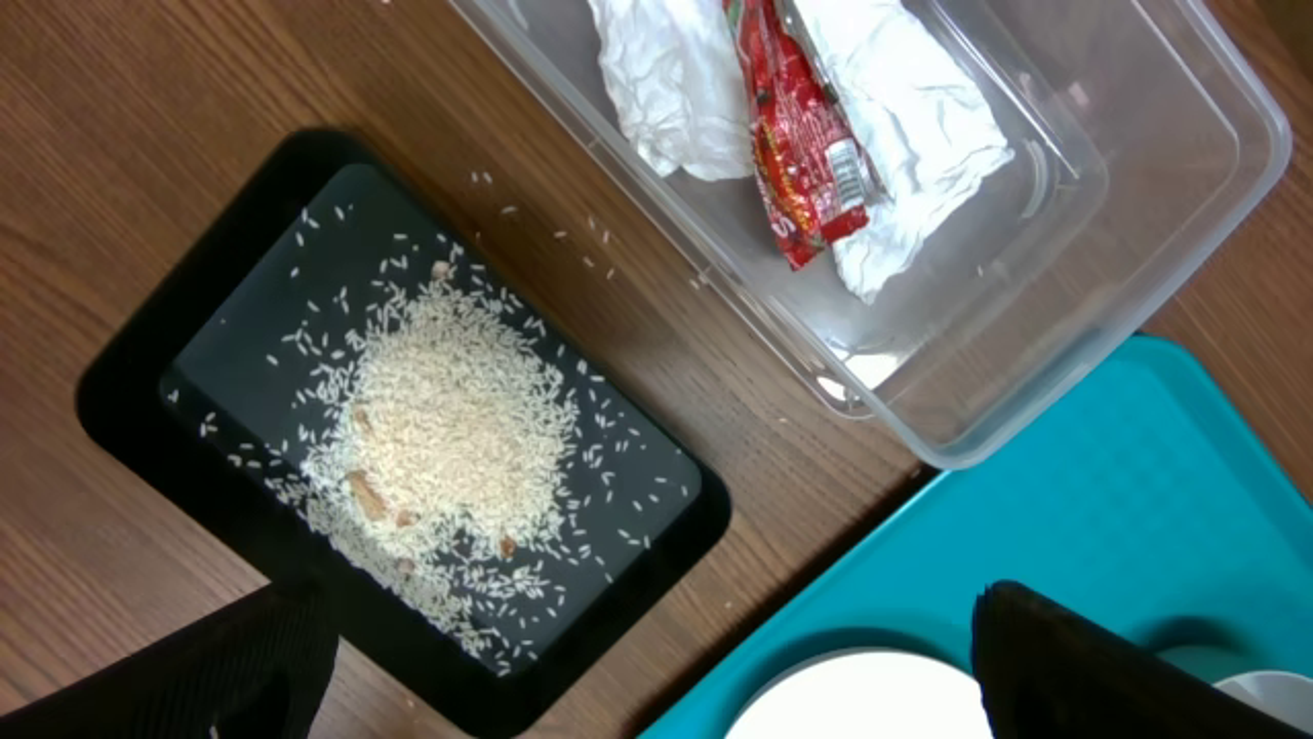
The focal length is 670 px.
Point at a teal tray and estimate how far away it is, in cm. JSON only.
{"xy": [1133, 510], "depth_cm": 38.3}
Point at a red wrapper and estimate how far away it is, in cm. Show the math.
Pixel: (813, 175)
Edges: (753, 137), (837, 111)
Size in pixels = sqrt((837 - 753)^2 + (137 - 111)^2) = 88 px
Real size ≈ 4.1 cm
Distance from the camera = focal length * real size / size in pixels = 670 * 4.1 / 88 = 31.2 cm
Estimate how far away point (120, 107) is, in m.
0.323
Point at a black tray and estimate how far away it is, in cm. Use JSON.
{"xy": [316, 222], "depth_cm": 33.2}
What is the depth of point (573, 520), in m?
0.363
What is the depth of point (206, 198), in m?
0.331
